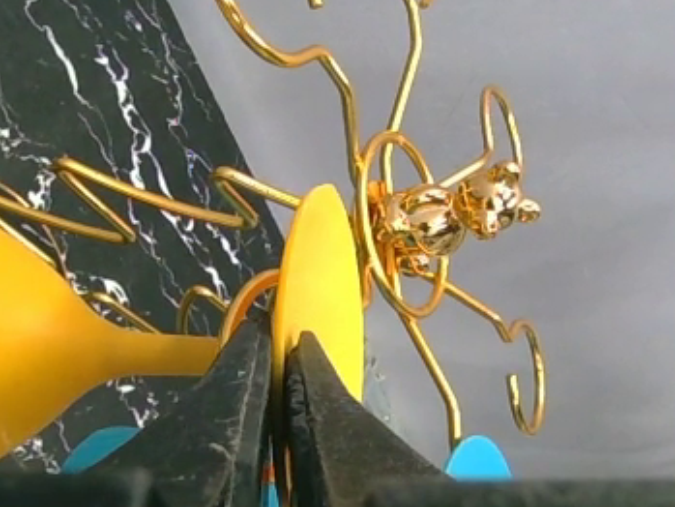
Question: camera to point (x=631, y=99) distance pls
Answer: Point (x=631, y=99) sits about 0.588 metres away.

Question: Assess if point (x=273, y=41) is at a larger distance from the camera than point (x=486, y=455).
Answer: yep

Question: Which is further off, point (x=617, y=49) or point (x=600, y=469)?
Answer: Point (x=600, y=469).

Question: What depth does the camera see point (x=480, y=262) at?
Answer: Approximately 0.722 metres.

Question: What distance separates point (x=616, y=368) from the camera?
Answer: 0.740 metres or so.

